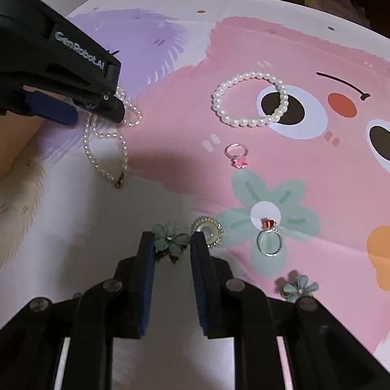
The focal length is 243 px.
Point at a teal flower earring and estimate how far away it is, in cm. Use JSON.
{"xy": [171, 240], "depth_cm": 14.9}
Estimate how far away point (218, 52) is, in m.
0.248
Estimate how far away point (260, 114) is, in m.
0.195
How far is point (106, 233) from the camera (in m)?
0.160
